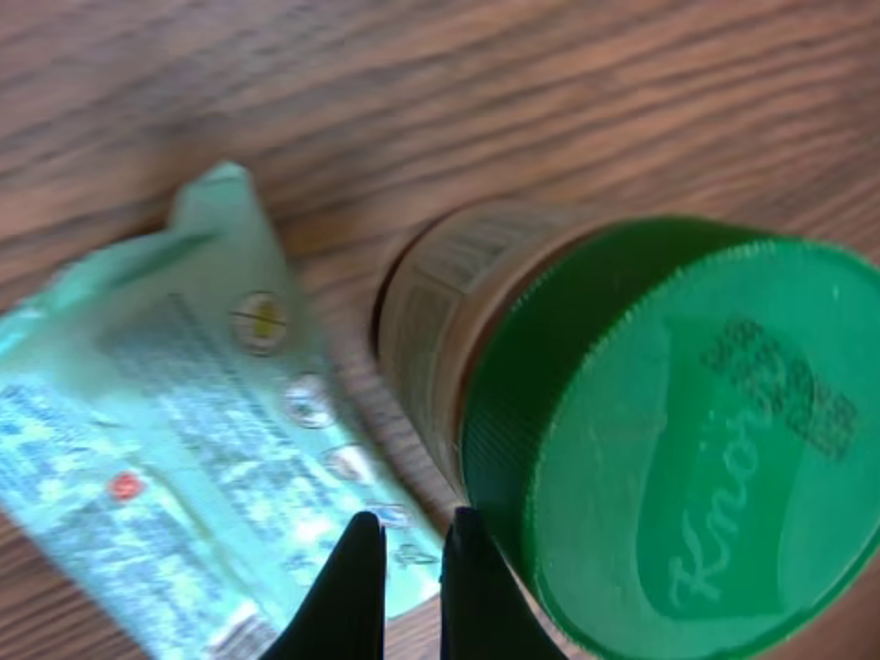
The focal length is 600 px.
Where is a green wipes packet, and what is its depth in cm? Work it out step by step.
Position in the image: (140, 415)
Edge pixels: (27, 534), (332, 374)
Span in the image = √((332 − 27)² + (534 − 374)²) = 344 px
Physical span ≈ 6.8 cm
Distance = focal length × physical span ÷ span in the image = 600 × 6.8 ÷ 344 = 11.9 cm
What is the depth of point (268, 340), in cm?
11.9
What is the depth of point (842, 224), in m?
0.18
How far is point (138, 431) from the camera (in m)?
0.12
